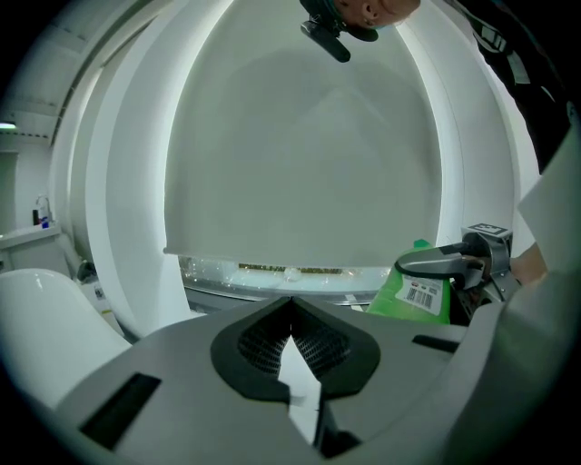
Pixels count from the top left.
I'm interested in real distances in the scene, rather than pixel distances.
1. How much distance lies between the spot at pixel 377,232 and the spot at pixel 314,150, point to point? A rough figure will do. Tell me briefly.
It's about 22cm.
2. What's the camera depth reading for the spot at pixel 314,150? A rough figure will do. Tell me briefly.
Roughly 26cm.
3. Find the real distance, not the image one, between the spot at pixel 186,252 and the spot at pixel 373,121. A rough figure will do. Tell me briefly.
~57cm
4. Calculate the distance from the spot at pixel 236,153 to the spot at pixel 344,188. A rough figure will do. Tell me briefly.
They're about 25cm apart.
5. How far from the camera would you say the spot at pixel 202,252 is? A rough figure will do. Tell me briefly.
Its depth is about 30cm.
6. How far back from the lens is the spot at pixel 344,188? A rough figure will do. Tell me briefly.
About 27cm from the camera.
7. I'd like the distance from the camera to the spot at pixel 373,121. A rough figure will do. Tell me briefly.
The camera is 25cm from the spot at pixel 373,121.
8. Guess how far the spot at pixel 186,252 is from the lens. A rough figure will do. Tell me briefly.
About 30cm.
